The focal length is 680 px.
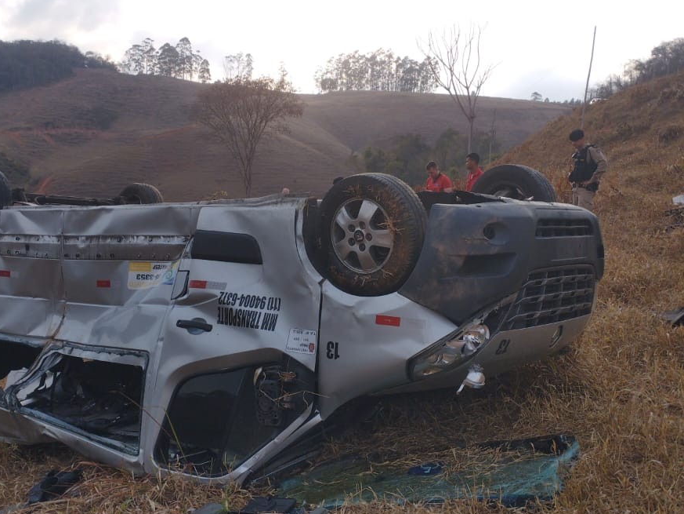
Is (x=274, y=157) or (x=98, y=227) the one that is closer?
(x=98, y=227)

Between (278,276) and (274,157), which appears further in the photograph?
(274,157)

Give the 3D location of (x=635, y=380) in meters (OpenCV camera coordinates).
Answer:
(1.85, 0.78, 4.34)

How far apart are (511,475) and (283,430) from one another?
3.74 ft

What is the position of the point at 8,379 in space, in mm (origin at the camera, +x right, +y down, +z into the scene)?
(-2742, 1003, 5597)

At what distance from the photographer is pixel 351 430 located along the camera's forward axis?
3846mm

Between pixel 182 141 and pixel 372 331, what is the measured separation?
190ft

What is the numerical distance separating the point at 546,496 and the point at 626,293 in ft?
15.2

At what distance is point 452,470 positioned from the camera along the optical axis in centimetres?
335

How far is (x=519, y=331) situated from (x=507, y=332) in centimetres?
9

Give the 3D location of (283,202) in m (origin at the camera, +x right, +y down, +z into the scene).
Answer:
(-0.32, -0.29, 3.73)

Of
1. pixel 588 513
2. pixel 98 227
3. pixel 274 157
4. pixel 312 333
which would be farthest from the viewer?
pixel 274 157

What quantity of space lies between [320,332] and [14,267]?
2.60 meters

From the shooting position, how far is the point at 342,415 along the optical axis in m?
3.83

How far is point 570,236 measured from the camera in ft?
12.0

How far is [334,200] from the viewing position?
11.8 ft

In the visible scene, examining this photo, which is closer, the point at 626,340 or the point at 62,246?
the point at 62,246

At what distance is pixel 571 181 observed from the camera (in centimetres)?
890

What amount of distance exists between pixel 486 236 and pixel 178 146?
188 ft

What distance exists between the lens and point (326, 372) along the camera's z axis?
3510 mm

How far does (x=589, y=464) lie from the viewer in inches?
122

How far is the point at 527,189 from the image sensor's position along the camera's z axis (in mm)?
4548

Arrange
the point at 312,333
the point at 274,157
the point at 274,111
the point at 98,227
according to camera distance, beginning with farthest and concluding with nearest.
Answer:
the point at 274,157
the point at 274,111
the point at 98,227
the point at 312,333
